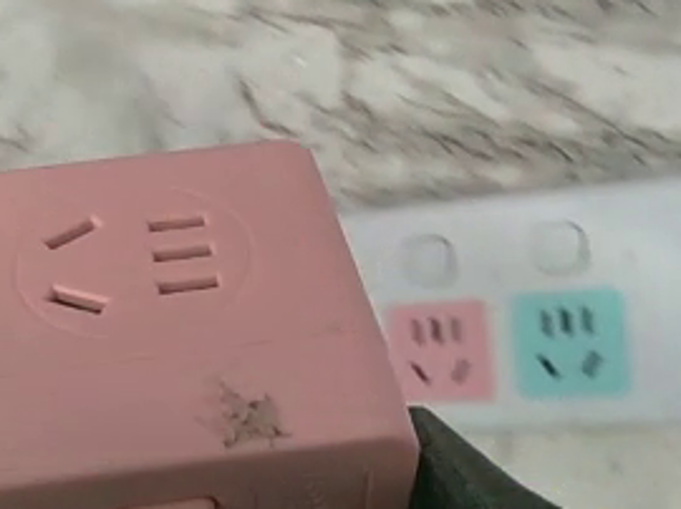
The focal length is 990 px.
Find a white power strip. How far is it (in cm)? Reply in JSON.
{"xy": [599, 303], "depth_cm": 31.4}
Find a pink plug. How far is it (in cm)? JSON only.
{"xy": [150, 492], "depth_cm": 10.6}
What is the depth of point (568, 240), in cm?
31.5
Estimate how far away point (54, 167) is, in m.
0.14
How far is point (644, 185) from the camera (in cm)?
30.6
